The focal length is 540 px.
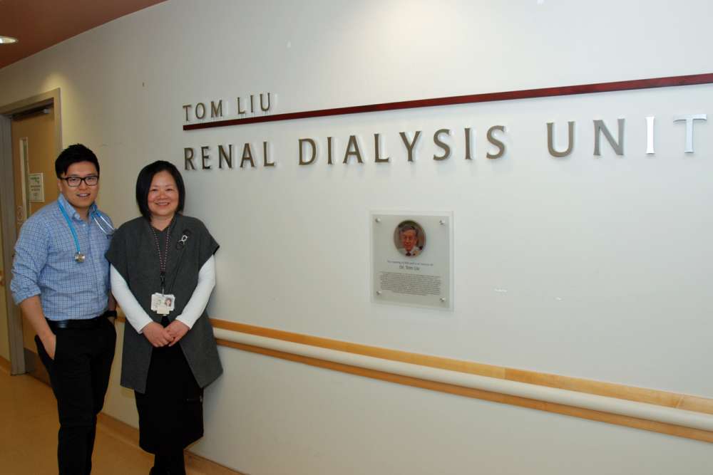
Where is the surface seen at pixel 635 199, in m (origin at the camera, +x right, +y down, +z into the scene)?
(0.93, -0.13, 1.81)

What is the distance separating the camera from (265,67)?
2719 mm

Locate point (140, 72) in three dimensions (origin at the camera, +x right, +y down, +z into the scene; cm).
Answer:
(-134, -103, 336)

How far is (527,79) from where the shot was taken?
1971 mm

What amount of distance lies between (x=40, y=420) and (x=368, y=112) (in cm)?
348

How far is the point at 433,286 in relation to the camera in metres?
2.23

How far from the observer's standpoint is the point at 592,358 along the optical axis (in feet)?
6.24

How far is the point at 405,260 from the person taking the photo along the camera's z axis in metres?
2.31

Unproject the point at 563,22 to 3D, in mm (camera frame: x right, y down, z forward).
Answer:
(724, -753, 1892)

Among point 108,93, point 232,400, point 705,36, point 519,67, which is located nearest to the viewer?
point 705,36

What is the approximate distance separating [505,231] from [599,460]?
34.1 inches

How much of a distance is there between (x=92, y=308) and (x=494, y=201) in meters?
1.96

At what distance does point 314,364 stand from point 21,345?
374 centimetres

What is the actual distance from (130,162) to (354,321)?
6.45ft

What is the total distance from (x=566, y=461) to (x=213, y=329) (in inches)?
75.3

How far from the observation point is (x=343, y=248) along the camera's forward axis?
2498 millimetres

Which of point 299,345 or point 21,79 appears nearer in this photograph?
point 299,345

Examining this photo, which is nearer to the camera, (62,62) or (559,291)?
(559,291)

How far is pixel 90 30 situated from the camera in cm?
370

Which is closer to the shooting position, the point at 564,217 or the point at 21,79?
the point at 564,217

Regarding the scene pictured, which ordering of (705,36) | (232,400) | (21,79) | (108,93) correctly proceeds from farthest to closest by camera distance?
(21,79), (108,93), (232,400), (705,36)

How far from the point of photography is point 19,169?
4.79 m

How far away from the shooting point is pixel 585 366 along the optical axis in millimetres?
1919
